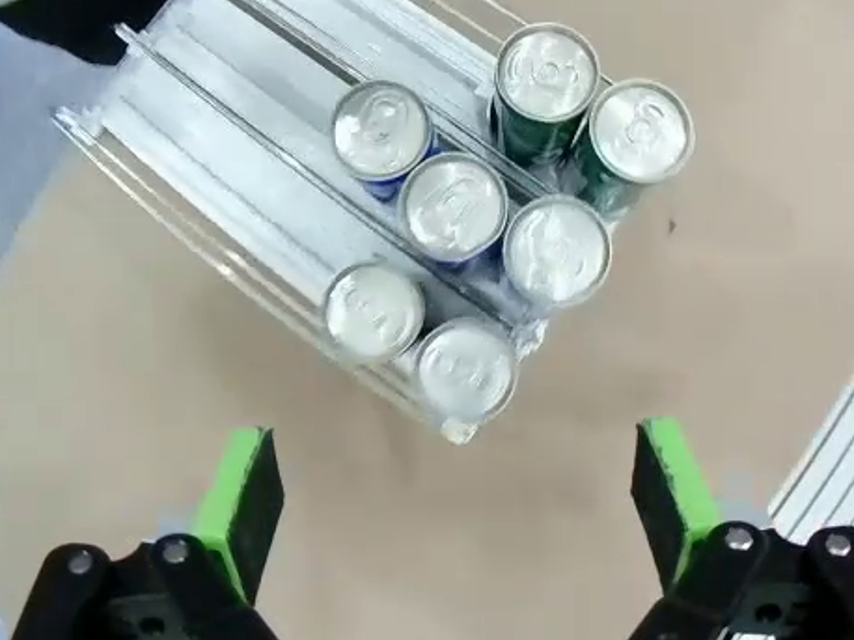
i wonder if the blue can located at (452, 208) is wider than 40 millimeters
yes

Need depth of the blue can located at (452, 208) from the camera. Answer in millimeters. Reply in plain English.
317 millimeters, roughly.

